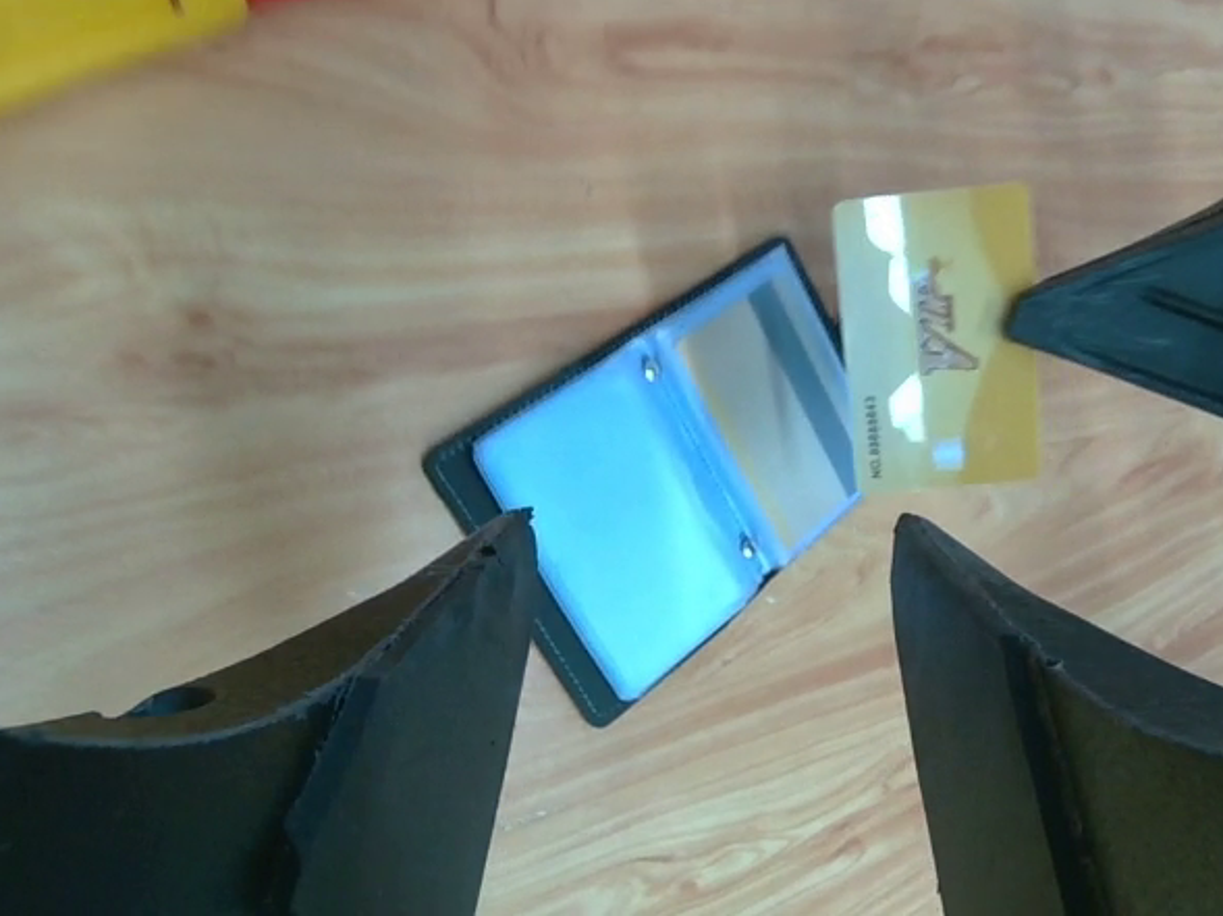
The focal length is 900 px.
What would a ruler say the tan credit card is, lengthwise? Answer: 8.0 cm
To grasp the tan credit card, what opening width is needed? Answer: 4.3 cm
Give me the range from the camera to the tan credit card. Answer: 23.9 cm
